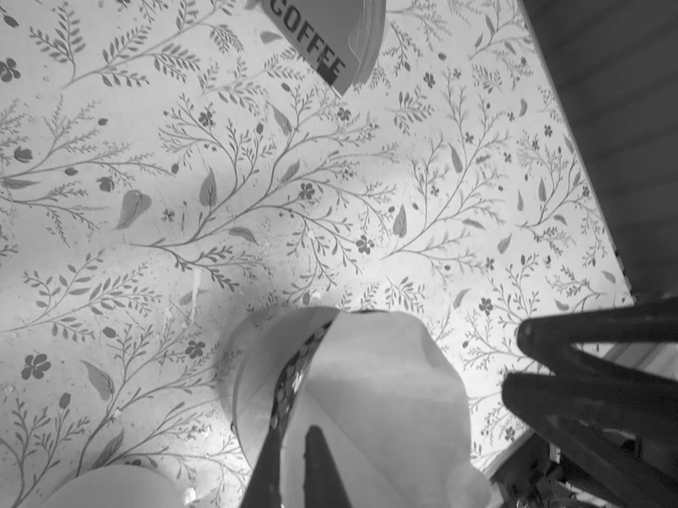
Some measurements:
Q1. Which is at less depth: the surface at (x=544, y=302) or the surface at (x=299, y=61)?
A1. surface at (x=299, y=61)

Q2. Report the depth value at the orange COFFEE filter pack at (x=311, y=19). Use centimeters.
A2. 30.0

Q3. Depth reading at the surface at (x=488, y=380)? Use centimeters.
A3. 38.9

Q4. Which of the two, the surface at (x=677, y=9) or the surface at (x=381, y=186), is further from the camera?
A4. surface at (x=677, y=9)

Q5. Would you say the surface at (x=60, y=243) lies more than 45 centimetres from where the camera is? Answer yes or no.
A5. no

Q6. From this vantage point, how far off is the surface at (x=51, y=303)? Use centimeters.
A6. 21.0

